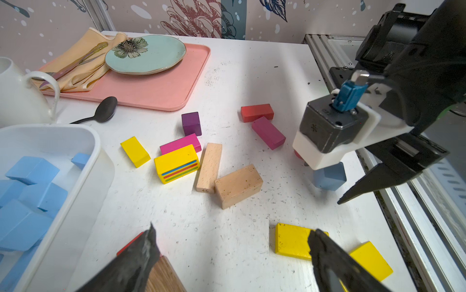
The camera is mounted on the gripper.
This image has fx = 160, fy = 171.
**Question:** Is the blue block near [39, 166] less than 15 cm from where the fingers end?
**Answer:** No.

